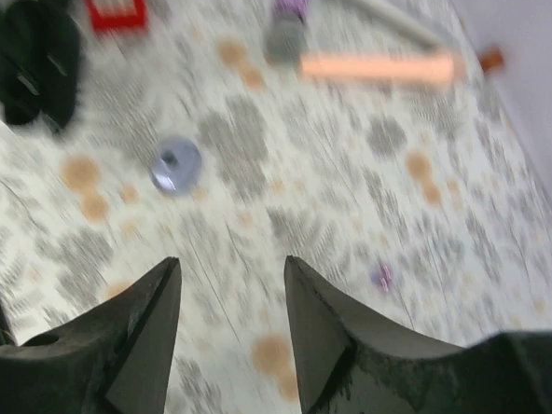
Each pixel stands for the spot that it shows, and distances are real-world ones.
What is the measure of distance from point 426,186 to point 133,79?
398mm

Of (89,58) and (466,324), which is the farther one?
(466,324)

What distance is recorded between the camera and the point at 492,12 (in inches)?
24.25

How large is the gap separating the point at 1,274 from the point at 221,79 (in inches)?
12.93

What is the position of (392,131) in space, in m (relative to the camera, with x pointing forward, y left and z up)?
(0.561, -0.153, 0.100)

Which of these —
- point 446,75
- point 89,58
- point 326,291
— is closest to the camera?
point 326,291

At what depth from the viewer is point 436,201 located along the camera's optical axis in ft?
1.840

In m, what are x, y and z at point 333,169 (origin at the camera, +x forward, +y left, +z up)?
(0.520, -0.070, 0.047)

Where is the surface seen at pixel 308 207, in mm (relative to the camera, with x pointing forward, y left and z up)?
(498, -37, -1)

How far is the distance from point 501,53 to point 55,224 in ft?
2.128

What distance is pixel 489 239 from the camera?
0.576 m

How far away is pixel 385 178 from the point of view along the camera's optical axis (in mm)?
542

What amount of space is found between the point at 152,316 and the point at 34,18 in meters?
0.155

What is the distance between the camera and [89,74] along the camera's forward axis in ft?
1.455

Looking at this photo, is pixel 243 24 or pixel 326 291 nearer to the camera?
pixel 326 291

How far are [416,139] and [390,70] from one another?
0.326ft

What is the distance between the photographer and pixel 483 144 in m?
0.607

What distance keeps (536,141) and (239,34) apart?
45.8 centimetres

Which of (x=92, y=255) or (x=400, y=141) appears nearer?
(x=92, y=255)

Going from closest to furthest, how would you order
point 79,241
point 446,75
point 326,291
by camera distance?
point 326,291
point 79,241
point 446,75

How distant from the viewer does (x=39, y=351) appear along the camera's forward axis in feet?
0.198

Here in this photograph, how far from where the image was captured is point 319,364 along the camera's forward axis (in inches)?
3.52

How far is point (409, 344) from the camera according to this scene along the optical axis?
0.233 feet
